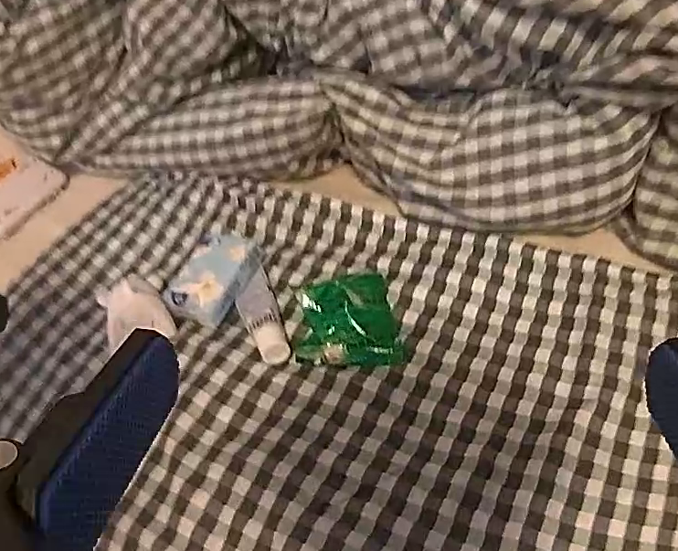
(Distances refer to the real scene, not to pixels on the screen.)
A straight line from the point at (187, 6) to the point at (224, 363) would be 12.1 inches long.
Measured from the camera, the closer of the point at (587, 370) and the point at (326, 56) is the point at (587, 370).
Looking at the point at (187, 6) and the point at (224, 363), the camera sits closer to the point at (224, 363).
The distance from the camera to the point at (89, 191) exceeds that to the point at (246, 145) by 3.1 inches.
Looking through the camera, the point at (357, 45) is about 16.8 inches away.
